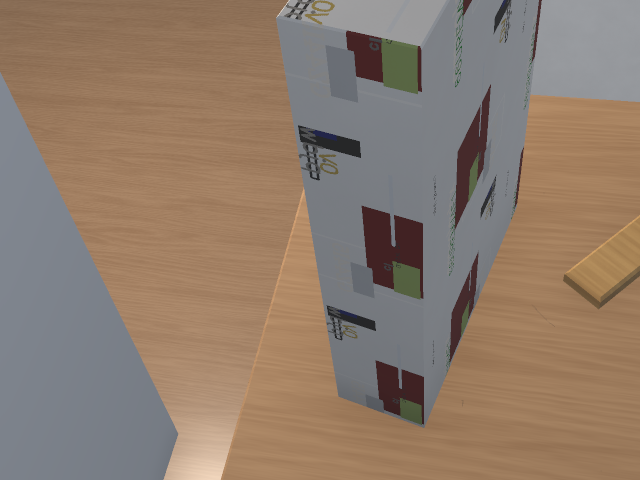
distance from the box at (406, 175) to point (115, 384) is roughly 86.9 cm
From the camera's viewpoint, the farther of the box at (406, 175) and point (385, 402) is point (385, 402).
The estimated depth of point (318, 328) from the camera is 58.3 cm.
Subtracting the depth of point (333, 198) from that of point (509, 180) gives 17.1 cm.
